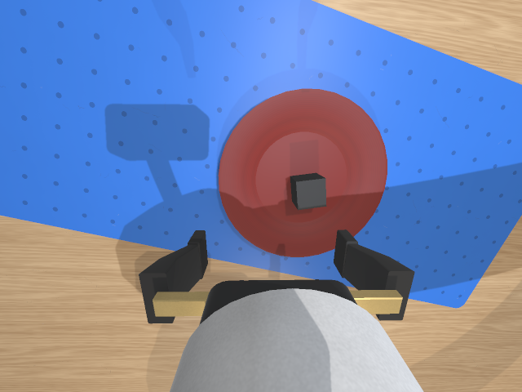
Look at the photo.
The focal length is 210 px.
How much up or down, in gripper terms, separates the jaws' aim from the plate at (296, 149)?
5.7 cm up
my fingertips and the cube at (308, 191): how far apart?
9.5 cm
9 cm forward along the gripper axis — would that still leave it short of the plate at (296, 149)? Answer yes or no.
Yes
